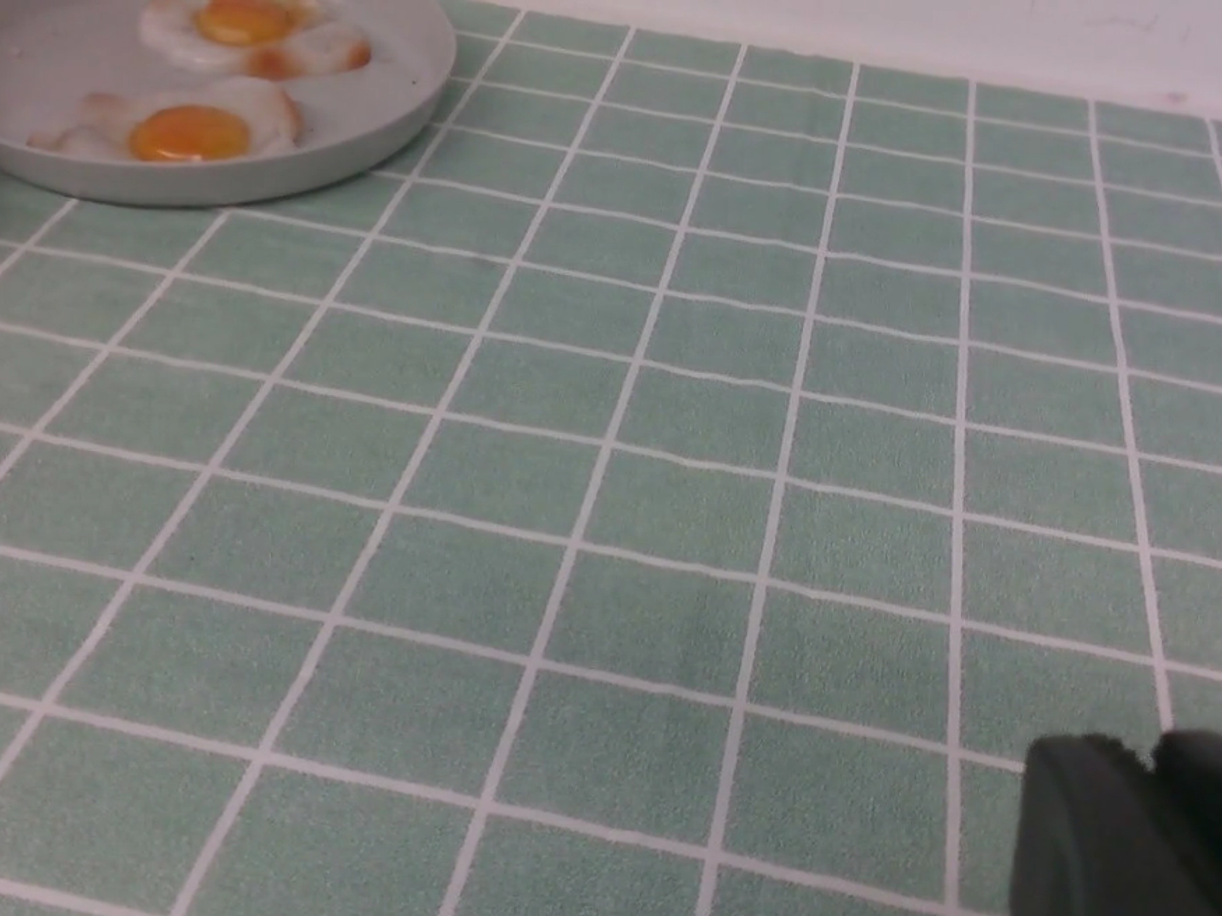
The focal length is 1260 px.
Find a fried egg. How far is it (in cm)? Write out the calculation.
Position in the image: (225, 43)
Edge pixels: (141, 39), (367, 39)
Apparent size = 367 - 141 = 226 px
Physical size ~ 8.6 cm
Distance = focal length * physical size / apparent size = 1260 * 8.6 / 226 = 47.9 cm
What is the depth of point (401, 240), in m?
0.415
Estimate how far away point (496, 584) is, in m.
0.308
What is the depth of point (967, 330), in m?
0.403
